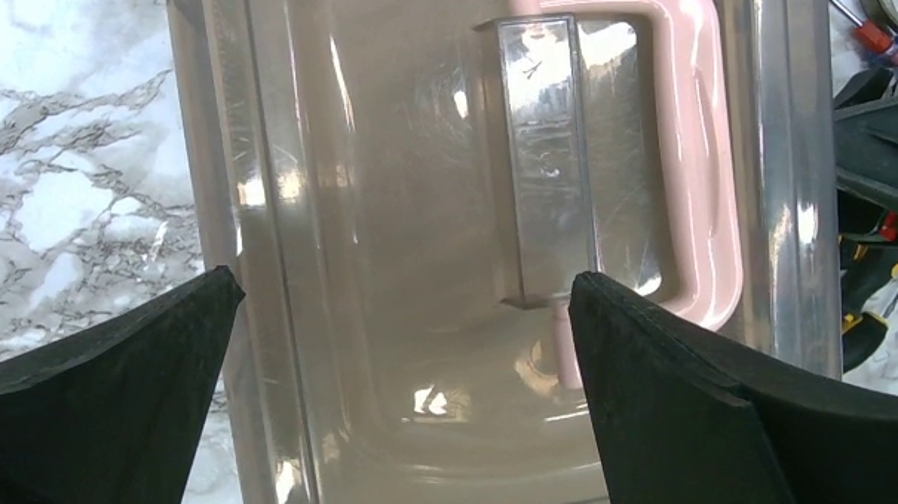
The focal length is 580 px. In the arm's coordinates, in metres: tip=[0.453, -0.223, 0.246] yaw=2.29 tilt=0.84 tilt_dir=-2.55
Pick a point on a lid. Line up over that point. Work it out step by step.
Lid: pixel (395, 294)
Where the gripper would land: (400, 276)
Offset right in the picture ~ -0.002 m
Offset up in the picture ~ -0.005 m
Picture right, in the arm's axes = (cos(yaw), sin(yaw)) = (cos(2.29), sin(2.29)) = (-0.659, 0.752)
Picture up, in the arm's axes = (-sin(yaw), cos(yaw)) = (-0.752, -0.659)
Move = offset right * picture right + offset up * picture up = -0.002 * (-0.659, 0.752) + (-0.005) * (-0.752, -0.659) = (0.005, 0.002) m
Target = tip + move = (0.453, -0.223) + (0.005, 0.002) = (0.458, -0.221) m
Length of the move = sqrt(0.005**2 + 0.002**2) = 0.005 m
Lined up already (within 0.02 m)? 0.005 < 0.02, so yes
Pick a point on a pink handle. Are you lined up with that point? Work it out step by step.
Pink handle: pixel (701, 147)
Where the gripper would land: (400, 276)
Offset right in the picture ~ 0.086 m
Offset up in the picture ~ 0.036 m
Picture right, in the arm's axes = (cos(yaw), sin(yaw)) = (cos(2.29), sin(2.29)) = (-0.659, 0.752)
Picture up, in the arm's axes = (-sin(yaw), cos(yaw)) = (-0.752, -0.659)
Move = offset right * picture right + offset up * picture up = 0.086 * (-0.659, 0.752) + 0.036 * (-0.752, -0.659) = (-0.084, 0.041) m
Target = tip + move = (0.453, -0.223) + (-0.084, 0.041) = (0.369, -0.182) m
Length of the move = sqrt((-0.084)**2 + 0.041**2) = 0.093 m
Lined up (within 0.02 m)? 0.093 >= 0.02, so no
